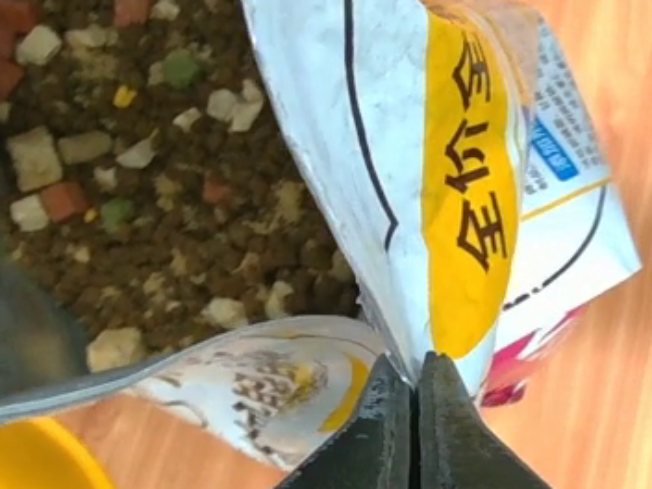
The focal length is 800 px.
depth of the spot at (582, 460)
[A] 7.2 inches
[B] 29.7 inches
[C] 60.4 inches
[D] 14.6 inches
D

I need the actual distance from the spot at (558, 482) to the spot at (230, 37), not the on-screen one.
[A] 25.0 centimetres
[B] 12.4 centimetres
A

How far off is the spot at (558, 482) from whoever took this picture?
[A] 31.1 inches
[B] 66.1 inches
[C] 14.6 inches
C

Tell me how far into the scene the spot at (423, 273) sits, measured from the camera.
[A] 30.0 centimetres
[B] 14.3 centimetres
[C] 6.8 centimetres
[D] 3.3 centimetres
B

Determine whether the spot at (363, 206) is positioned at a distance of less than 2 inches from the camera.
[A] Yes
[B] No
B

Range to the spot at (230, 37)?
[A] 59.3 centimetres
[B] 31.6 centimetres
B

